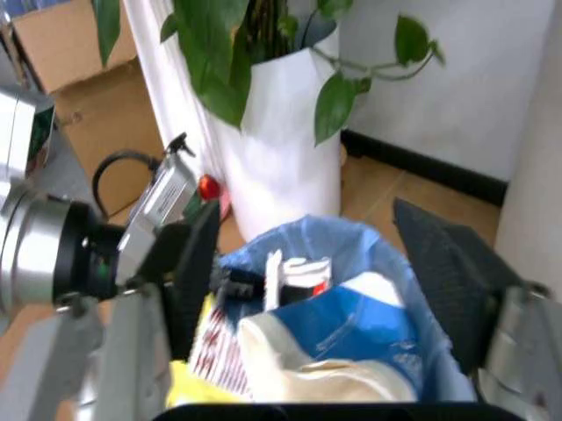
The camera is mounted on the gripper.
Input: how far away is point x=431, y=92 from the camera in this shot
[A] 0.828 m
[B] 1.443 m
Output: A
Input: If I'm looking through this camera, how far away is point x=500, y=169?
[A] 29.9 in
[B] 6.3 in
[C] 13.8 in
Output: A
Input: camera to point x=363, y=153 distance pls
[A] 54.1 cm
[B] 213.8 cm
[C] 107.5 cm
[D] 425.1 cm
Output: C
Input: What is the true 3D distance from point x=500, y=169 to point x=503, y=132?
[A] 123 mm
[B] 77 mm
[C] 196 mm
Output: B
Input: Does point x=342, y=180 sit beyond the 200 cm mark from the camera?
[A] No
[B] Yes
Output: A
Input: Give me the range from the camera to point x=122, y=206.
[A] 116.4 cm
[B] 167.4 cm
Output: A
